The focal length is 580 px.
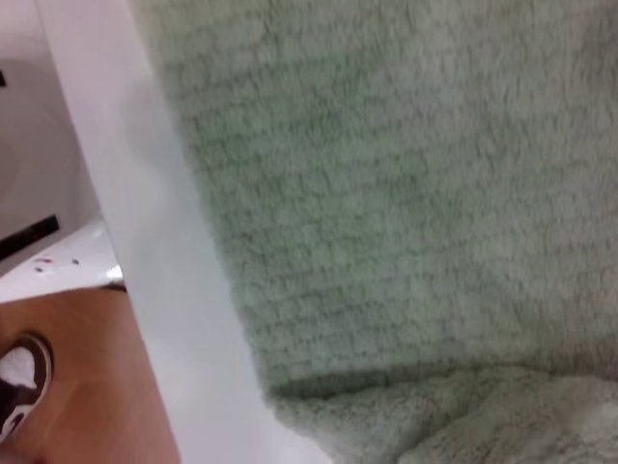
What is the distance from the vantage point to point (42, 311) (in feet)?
3.627

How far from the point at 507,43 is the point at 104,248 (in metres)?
0.654

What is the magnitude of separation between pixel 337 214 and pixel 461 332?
0.059m

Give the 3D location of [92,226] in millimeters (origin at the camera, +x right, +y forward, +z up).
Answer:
(-247, 650, 7)

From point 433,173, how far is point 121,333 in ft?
3.304

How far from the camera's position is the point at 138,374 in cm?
110.8

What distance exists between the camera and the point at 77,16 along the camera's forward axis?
0.191m

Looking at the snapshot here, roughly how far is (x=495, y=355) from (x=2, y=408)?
116.9cm

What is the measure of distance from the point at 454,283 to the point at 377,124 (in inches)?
2.33

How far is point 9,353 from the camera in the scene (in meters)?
1.109

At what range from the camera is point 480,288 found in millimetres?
196

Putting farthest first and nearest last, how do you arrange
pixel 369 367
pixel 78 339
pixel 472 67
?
pixel 78 339
pixel 369 367
pixel 472 67

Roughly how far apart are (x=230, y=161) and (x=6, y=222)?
1.425ft

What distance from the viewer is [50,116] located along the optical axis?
0.618 metres

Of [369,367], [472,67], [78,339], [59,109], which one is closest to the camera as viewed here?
[472,67]

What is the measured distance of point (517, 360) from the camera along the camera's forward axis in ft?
0.661

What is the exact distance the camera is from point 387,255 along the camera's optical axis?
0.197 metres

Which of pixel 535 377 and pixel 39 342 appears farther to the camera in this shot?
pixel 39 342

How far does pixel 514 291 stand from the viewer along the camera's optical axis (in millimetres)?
195

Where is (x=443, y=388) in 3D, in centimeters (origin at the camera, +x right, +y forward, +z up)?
(4.4, 20.0, -5.3)

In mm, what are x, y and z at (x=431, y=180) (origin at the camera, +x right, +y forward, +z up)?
(37, 188, 17)

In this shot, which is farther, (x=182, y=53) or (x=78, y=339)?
(x=78, y=339)

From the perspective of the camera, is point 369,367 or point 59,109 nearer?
point 369,367
